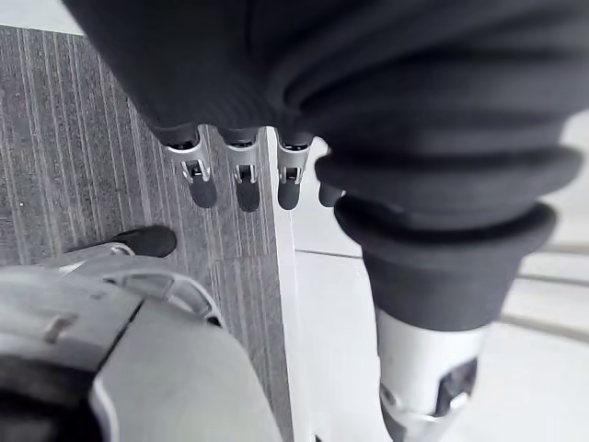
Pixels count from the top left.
**From where this photo was taken, how far away is the spot at pixel column 151, row 184?**
50.4 centimeters.

**The spot at pixel column 196, row 300 closer than the spot at pixel column 445, row 198?**
No.

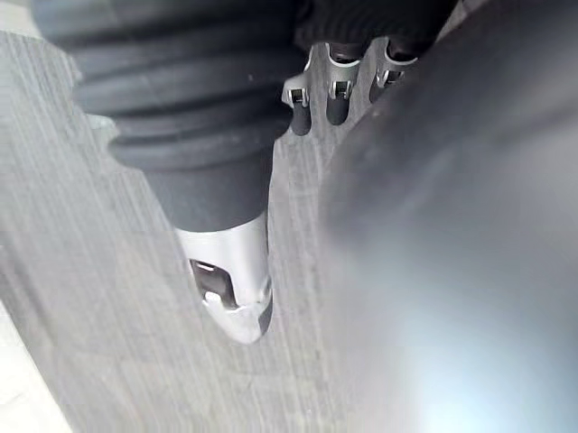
**From where this photo was taken, how far away is the spot at pixel column 316, row 331?**
72.1 centimeters.

**The spot at pixel column 533, row 74 closer than the spot at pixel column 142, row 415?**
Yes.

